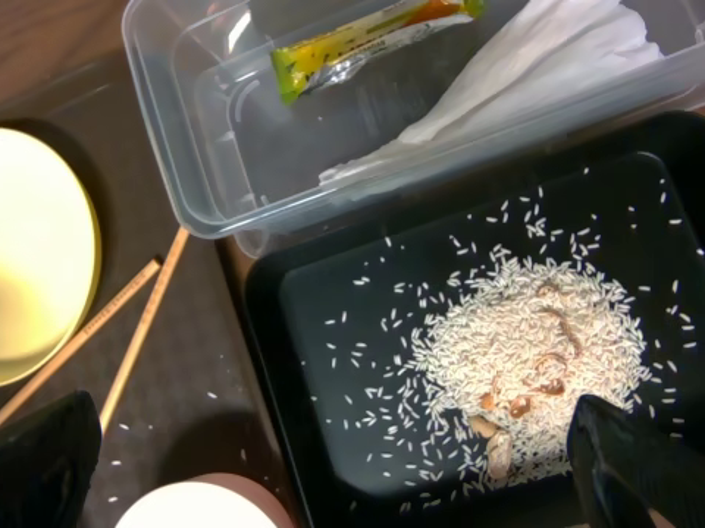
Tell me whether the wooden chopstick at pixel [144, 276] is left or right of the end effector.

Left

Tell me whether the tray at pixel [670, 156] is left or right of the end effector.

Right

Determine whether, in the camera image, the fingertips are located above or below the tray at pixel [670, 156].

Below

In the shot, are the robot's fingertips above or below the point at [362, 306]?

Below

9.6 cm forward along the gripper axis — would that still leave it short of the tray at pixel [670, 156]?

Yes

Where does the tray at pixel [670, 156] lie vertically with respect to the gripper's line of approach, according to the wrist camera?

Up: 1.3 cm

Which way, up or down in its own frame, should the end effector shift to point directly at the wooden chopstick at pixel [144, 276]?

Down

